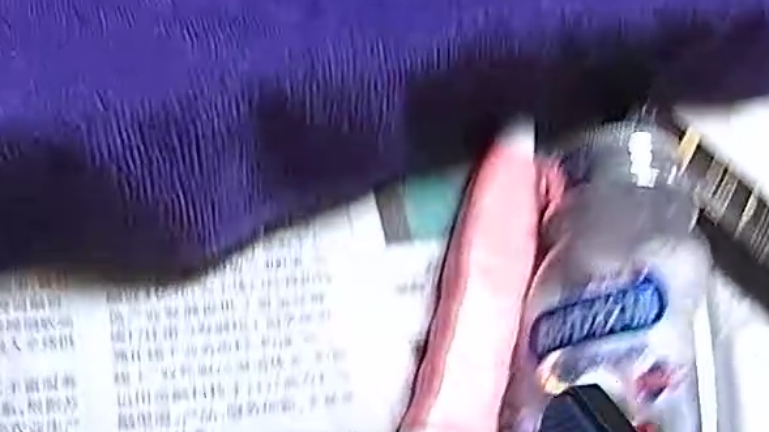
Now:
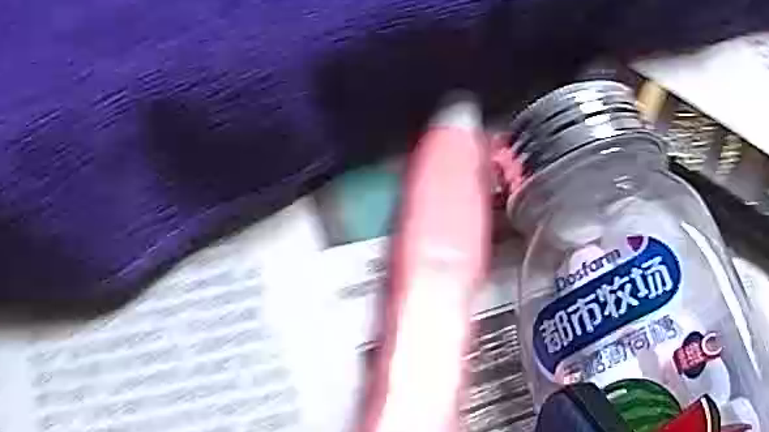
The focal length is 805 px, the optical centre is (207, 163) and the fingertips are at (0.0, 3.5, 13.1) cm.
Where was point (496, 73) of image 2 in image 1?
[555, 105]
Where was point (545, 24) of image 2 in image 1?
[604, 66]
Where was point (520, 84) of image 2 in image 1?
[573, 116]
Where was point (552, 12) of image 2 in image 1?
[612, 56]
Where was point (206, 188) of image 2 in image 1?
[289, 178]
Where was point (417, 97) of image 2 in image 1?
[486, 117]
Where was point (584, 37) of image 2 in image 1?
[635, 82]
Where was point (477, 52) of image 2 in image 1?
[542, 84]
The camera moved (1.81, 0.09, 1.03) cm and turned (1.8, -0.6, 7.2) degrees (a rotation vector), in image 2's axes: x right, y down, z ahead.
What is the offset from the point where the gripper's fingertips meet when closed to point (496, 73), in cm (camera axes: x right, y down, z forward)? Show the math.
Same point in image 1: (555, 105)
Lens distortion: too large to triangulate
Depth ≈ 14.9 cm
Right of the camera ≈ 5.6 cm
Down from the camera ≈ -1.7 cm
Offset = (right, down, depth) - fingertips = (5.6, -1.7, 14.9) - (0.0, 3.5, 13.1) = (5.6, -5.2, 1.8) cm
Between the fingers? no
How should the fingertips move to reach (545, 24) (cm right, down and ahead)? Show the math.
Same point in image 1: (604, 66)
Lens distortion: too large to triangulate
Depth ≈ 14.4 cm
Right of the camera ≈ 6.5 cm
Down from the camera ≈ -2.7 cm
Offset = (right, down, depth) - fingertips = (6.5, -2.7, 14.4) - (0.0, 3.5, 13.1) = (6.5, -6.2, 1.3) cm
Between the fingers? no
